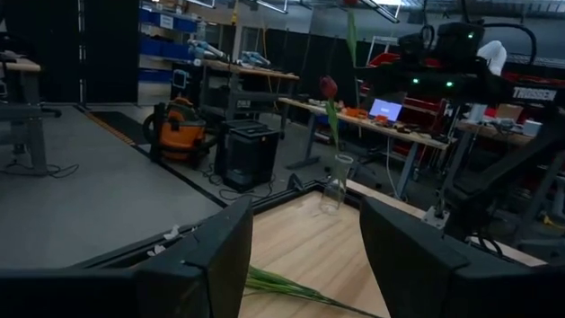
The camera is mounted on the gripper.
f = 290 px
- the point at (69,227) depth from viewpoint: 5.7 ft
- far object the point at (233,234) vs the point at (517,63): The point at (517,63)
- farther-by the point at (474,82) vs the point at (433,234): 1.5 ft
- camera range to the point at (524,136): 6.8 ft
- the point at (387,104) camera range: 10.0 ft
- true distance the point at (69,227) to the point at (517,63): 15.3 ft
- Distance (the point at (474,82), the point at (433,234)): 1.9 ft
